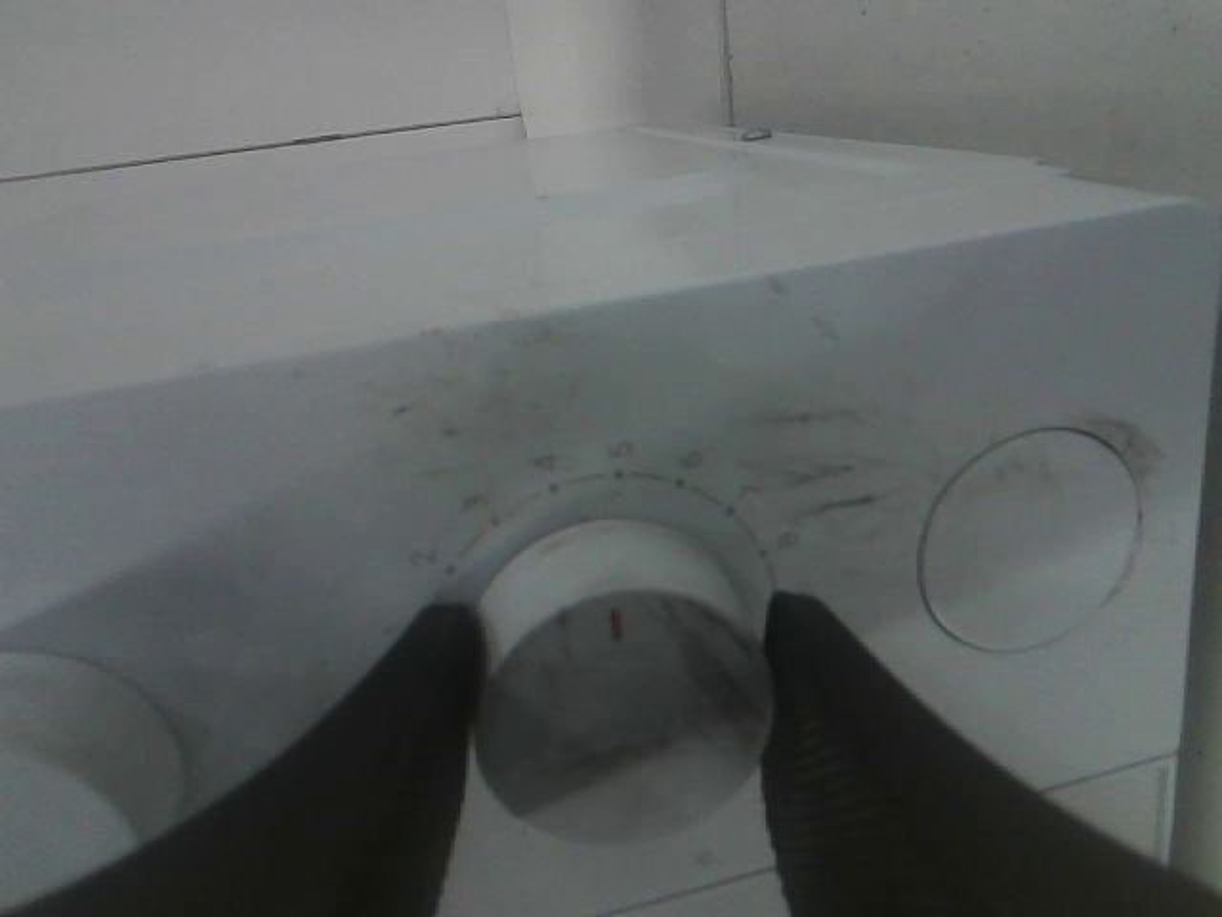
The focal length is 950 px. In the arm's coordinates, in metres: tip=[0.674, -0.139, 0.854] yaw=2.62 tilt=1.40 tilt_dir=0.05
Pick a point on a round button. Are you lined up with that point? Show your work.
Round button: at (1032, 539)
Going straight down, the gripper lands at: (612, 669)
Error right in the image: about -0.009 m, ignoring height (the point only appears right of the landing spot because of the viewpoint)
Error up in the image: about -0.004 m
Image right, in the arm's axes = (cos(yaw), sin(yaw)) = (cos(2.62), sin(2.62)) = (-0.867, 0.498)
Image up, in the arm's axes = (-sin(yaw), cos(yaw)) = (-0.498, -0.867)
Move = error right * image right + error up * image up = -0.009 * (-0.867, 0.498) + (-0.004) * (-0.498, -0.867) = (0.010, -0.001) m
Target = tip + move = (0.674, -0.139) + (0.010, -0.001) = (0.684, -0.140) m
Distance to move = sqrt(0.010^2 + (-0.001)^2) = 0.010 m
Lined up (within 0.02 m)? 0.010 < 0.02, so yes
